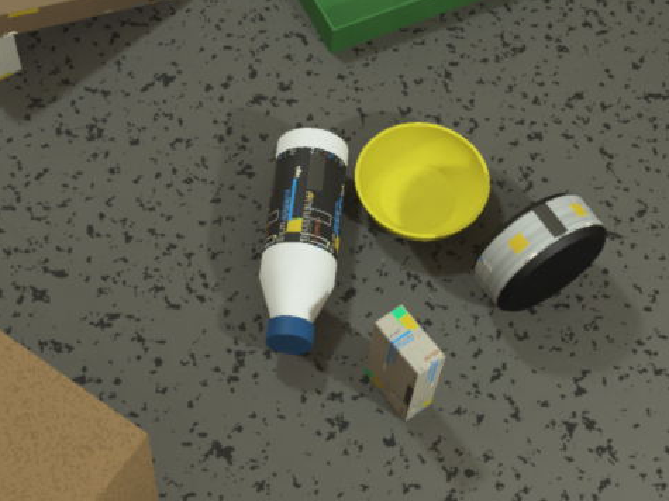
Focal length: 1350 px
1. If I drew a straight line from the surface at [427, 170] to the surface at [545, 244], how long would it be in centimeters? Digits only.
14.2
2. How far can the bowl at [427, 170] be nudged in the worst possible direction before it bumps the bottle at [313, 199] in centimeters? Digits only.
0.6
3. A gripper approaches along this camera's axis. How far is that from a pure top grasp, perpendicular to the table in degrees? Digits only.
29
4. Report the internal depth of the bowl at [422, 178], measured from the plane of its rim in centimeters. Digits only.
2.5
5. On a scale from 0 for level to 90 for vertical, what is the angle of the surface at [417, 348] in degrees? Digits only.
0
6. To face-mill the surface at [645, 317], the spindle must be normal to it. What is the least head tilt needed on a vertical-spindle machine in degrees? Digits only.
0
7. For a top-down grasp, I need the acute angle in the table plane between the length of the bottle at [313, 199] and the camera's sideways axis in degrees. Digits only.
85
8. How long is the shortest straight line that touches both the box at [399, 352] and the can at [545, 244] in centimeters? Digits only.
6.5
